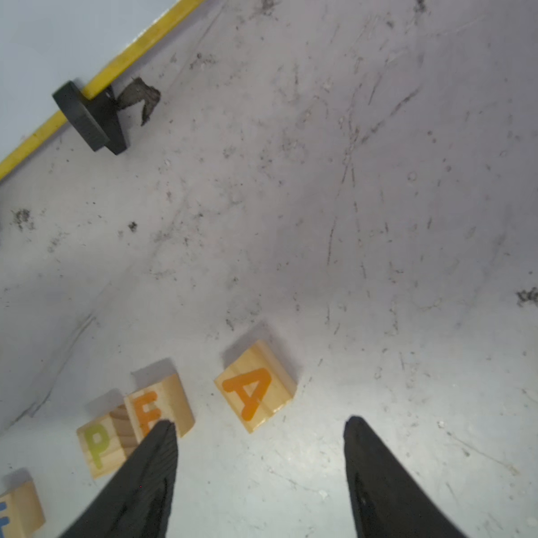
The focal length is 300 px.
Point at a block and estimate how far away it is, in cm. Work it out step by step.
Pixel: (257, 387)
Edge pixels: (230, 406), (281, 365)
Apparent size = √((281 − 230)² + (406 − 365)²) = 65 px
Physical size ≈ 3.2 cm
Distance = focal length × physical size ÷ apparent size = 300 × 3.2 ÷ 65 = 14.8 cm
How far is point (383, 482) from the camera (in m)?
0.067
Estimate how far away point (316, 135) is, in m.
0.151
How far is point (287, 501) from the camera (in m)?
0.157
